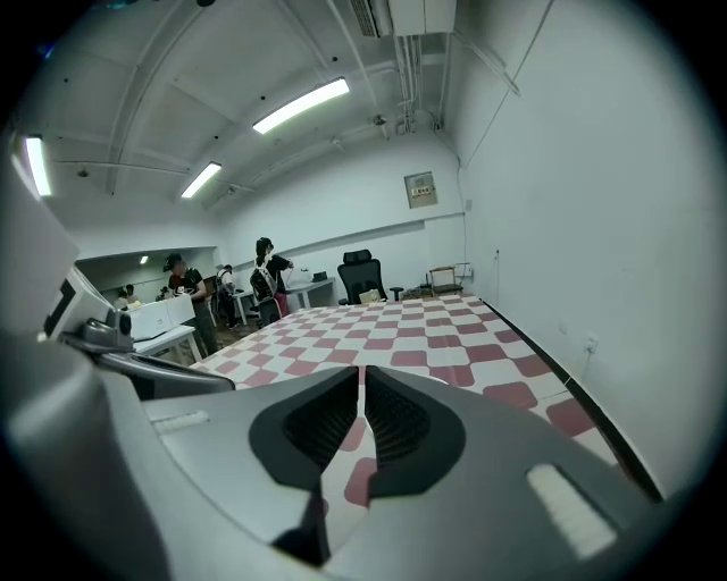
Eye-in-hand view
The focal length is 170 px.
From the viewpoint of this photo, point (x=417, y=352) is 40 centimeters away.
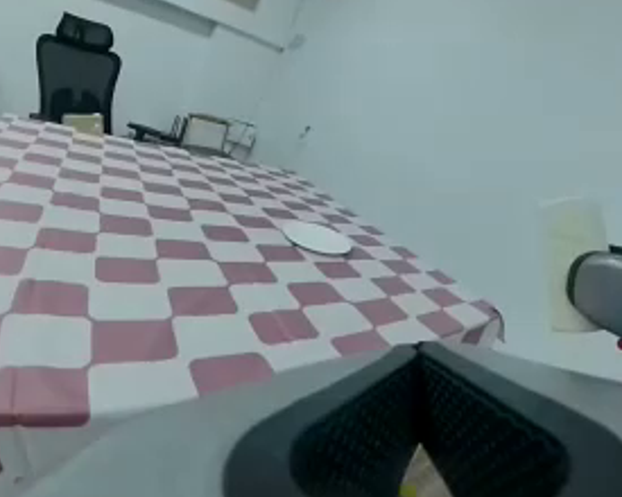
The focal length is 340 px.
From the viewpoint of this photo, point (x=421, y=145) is 175 centimeters away.
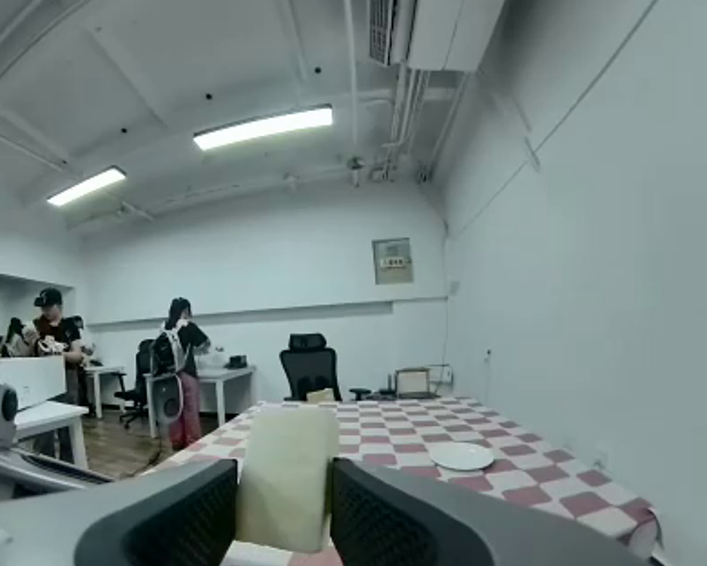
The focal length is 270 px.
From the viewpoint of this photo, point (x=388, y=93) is 241 centimeters away.
